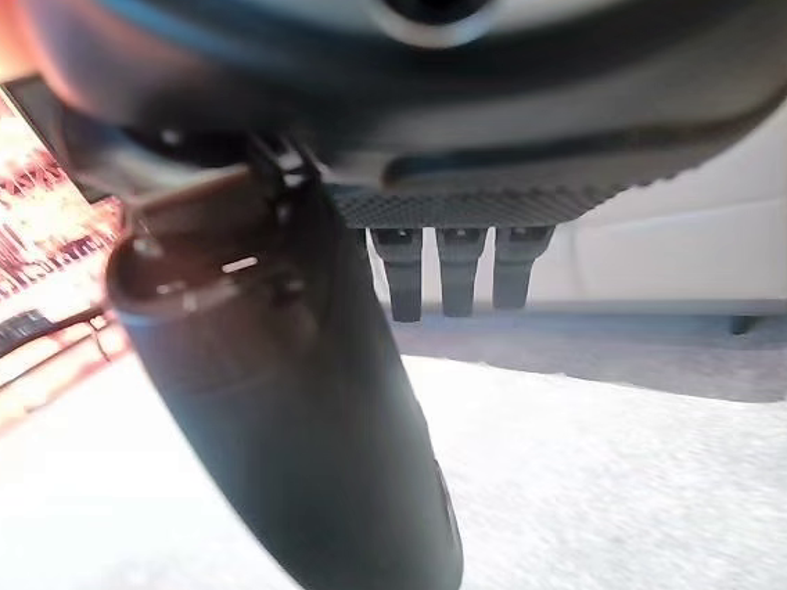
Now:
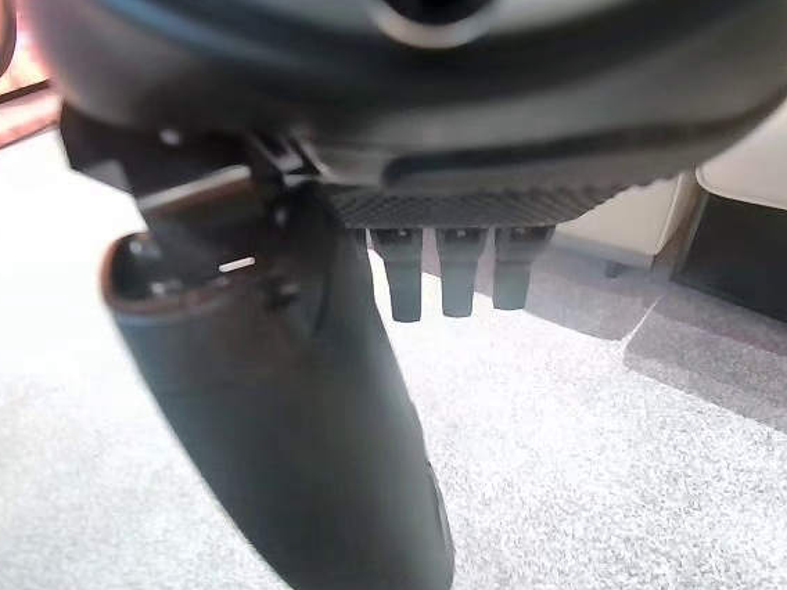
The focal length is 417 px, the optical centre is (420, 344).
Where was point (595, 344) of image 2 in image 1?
[755, 410]
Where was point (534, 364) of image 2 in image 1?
[689, 448]
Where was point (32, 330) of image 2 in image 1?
[167, 498]
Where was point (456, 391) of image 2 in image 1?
[604, 495]
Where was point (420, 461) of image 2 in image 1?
on the gripper
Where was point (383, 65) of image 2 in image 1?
on the gripper
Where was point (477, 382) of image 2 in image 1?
[626, 481]
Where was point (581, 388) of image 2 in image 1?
[763, 467]
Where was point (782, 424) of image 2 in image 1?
out of view
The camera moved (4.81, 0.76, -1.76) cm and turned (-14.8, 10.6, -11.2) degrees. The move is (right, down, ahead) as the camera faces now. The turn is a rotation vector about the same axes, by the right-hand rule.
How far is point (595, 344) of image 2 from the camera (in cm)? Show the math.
Match in image 1: (755, 410)
Lens distortion: small
Corrected for the turn = (755, 410) rotated by (14.8, -10.6, 11.2) degrees = (632, 349)
Shift in x = 632 − 595 = 37 px
Pixels from centre = 632 − 420 = 212 px
Depth = (focal length × move right − pixels from centre × move ahead) / shift = (417 × 4.81 − 212 × (-1.76)) / 37 = (2005.77 − (-373.12)) / 37 = 2378.89 / 37 = 64.3 cm
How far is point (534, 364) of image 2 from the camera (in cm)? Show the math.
Match in image 1: (689, 448)
Lens distortion: small
Corrected for the turn = (689, 448) rotated by (14.8, -10.6, 11.2) degrees = (571, 371)
Shift in x = 571 − 534 = 37 px
Pixels from centre = 571 − 420 = 151 px
Depth = (focal length × move right − pixels from centre × move ahead) / shift = (417 × 4.81 − 151 × (-1.76)) / 37 = (2005.77 − (-265.76)) / 37 = 2271.53 / 37 = 61.4 cm
